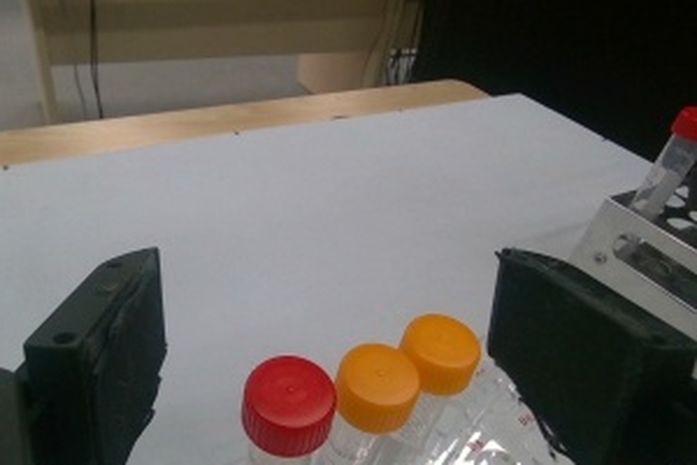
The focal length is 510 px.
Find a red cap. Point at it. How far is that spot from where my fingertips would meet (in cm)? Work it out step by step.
Where the fingertips would meet: at (321, 283), depth: about 11.2 cm
Red cap: at (289, 396), depth: about 11.2 cm
Forward = object depth - fingertip depth = 11.2 - 11.2 = 0.0 cm
Right of the fingertips: about -0.7 cm
Down from the fingertips: about 2.5 cm
Distance = sqrt(forward^2 + right^2 + down^2) = sqrt(0.0^2 + (-0.7)^2 + 2.5^2) = 2.6 cm
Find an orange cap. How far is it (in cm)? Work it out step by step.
Position in the image: (377, 382)
Edges: (363, 428), (391, 346)
Size in the image = sqrt((391 - 363)^2 + (428 - 346)^2) = 87 px
Actual size: about 2.2 cm
Distance = focal length * actual size / size in the image = 510 * 2.2 / 87 = 12.9 cm
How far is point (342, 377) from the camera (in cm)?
12.5
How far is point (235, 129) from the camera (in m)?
0.528
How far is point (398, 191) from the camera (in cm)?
43.2
